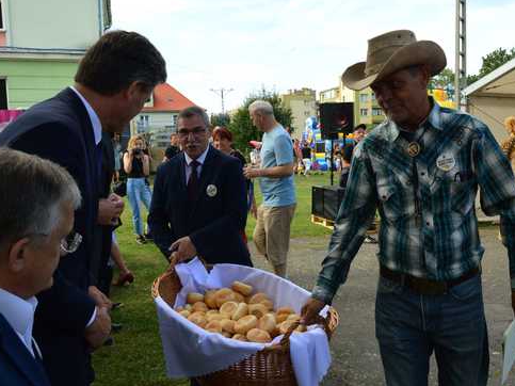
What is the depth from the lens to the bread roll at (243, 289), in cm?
292.6
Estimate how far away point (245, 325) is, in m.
2.426
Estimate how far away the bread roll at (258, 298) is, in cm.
283.6
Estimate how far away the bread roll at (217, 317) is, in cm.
252.1
